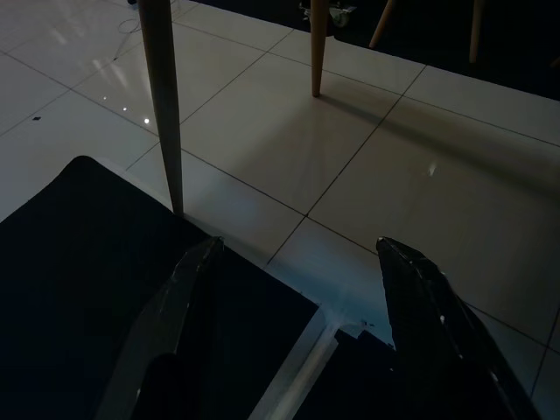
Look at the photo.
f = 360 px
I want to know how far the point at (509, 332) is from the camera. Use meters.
0.752 m
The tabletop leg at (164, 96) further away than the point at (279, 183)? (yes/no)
no
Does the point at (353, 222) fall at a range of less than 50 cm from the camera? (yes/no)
no
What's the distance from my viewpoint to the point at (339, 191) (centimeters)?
97.0 cm
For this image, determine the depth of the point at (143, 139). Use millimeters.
1166 mm
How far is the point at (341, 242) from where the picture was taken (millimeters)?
883 mm
